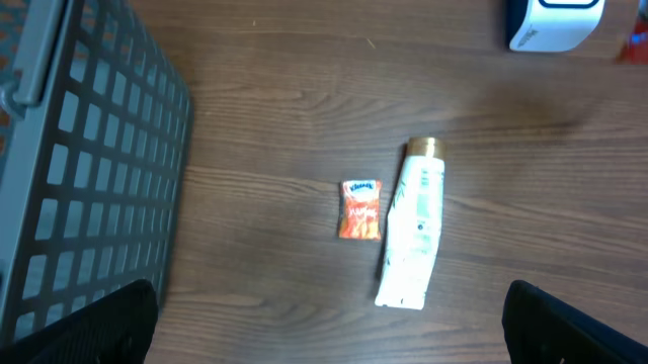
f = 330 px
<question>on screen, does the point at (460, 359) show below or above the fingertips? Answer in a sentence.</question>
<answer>In the photo, the point at (460, 359) is below the fingertips.</answer>
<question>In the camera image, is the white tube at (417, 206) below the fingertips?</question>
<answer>No.</answer>
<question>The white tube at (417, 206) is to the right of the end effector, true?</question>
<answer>Yes</answer>
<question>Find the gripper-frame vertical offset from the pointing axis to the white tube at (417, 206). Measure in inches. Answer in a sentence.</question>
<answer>It's 5.1 in down in the gripper's frame.</answer>
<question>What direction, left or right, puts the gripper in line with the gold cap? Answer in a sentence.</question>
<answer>It's right for the gold cap.</answer>
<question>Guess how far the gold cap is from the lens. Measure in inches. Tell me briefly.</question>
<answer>Approximately 16.0 in.</answer>
